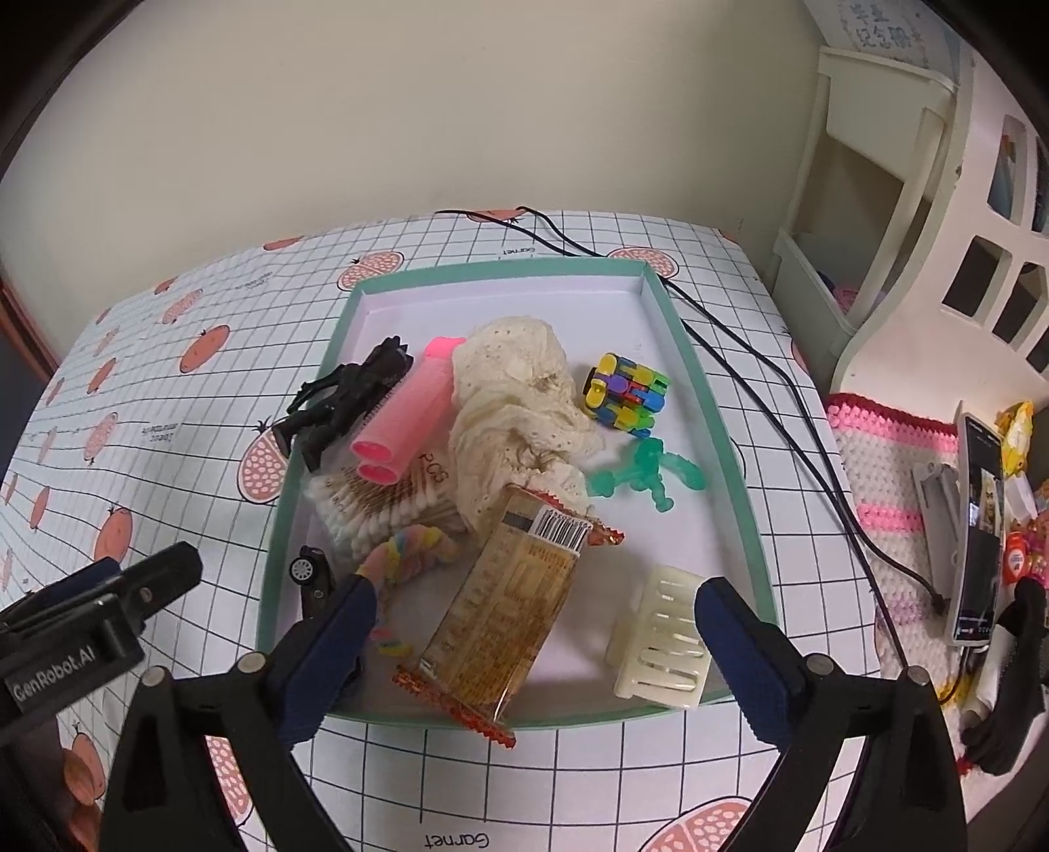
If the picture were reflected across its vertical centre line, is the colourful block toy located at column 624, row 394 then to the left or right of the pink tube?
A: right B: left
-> B
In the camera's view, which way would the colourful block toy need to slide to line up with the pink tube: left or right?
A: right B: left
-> B
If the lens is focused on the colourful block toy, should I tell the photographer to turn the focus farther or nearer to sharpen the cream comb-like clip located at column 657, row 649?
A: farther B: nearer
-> B
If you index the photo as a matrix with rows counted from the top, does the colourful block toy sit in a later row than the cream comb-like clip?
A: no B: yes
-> A
